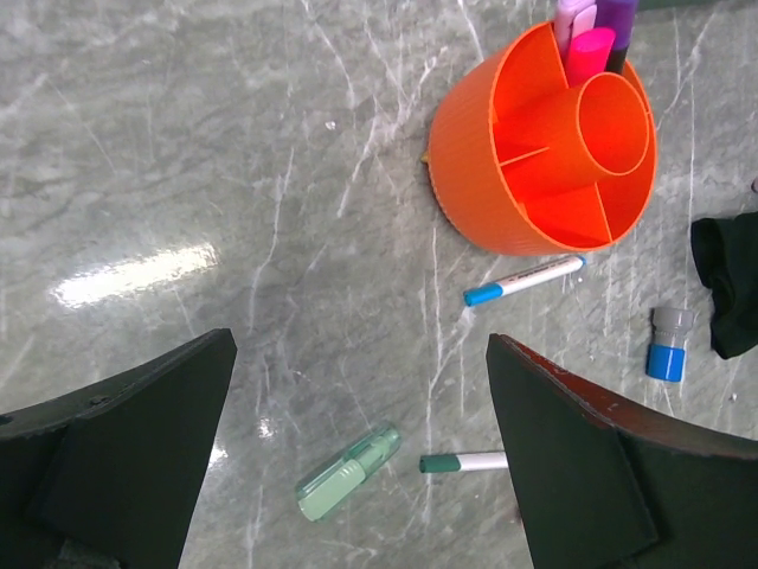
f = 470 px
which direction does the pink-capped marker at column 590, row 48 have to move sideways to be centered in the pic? left
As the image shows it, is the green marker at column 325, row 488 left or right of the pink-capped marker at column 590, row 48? left
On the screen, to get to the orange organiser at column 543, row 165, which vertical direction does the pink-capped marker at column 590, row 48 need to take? down
